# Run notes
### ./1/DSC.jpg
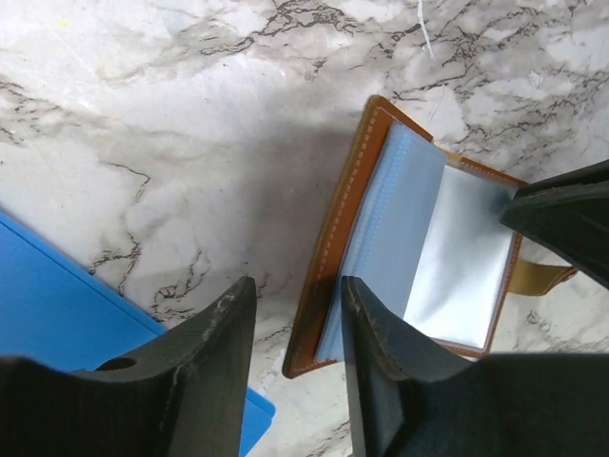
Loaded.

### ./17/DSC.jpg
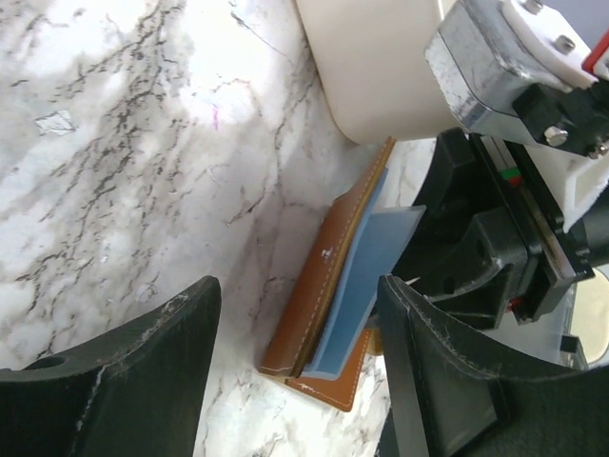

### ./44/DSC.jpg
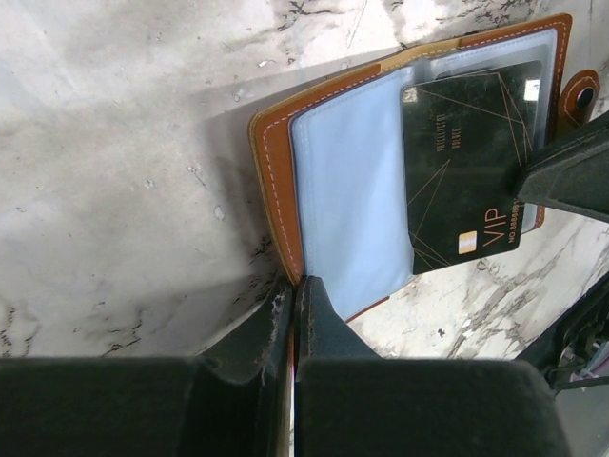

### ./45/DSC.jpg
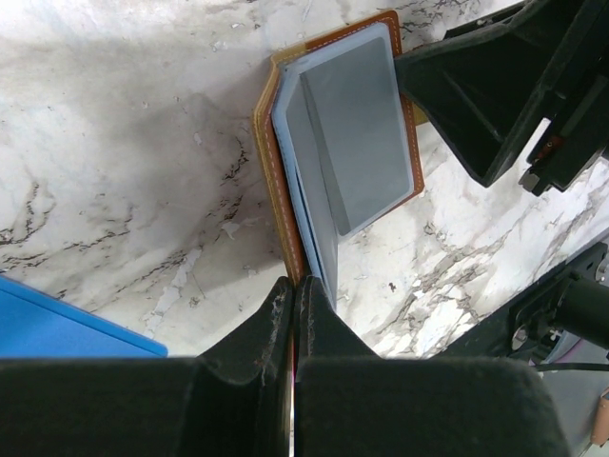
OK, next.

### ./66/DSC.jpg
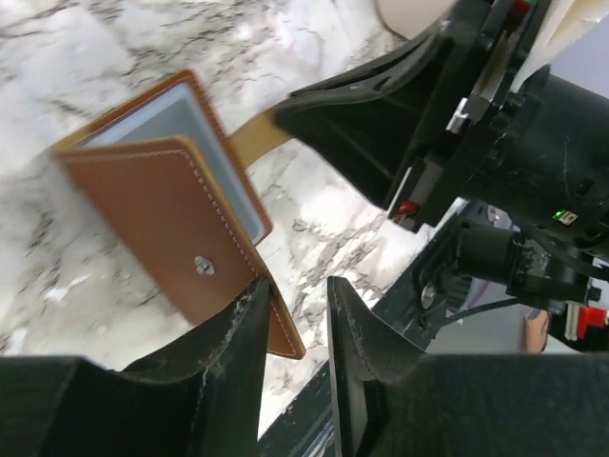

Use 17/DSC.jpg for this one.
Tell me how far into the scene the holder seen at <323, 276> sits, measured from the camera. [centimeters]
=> 19.4
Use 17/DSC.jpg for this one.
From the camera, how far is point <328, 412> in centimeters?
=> 25.2
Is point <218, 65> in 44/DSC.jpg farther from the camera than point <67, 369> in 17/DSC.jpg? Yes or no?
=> yes
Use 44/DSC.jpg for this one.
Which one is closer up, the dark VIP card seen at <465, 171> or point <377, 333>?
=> dark VIP card seen at <465, 171>
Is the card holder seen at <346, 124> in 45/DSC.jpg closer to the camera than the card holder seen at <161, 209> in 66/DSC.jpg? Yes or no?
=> no
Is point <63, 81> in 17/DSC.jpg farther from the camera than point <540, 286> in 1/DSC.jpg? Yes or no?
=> no
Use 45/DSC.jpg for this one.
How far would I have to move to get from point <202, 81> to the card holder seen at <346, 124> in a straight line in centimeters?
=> 6.5
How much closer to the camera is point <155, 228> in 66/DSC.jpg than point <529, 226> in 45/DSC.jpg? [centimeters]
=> 19.9
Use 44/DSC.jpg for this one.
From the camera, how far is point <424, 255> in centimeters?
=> 17.8
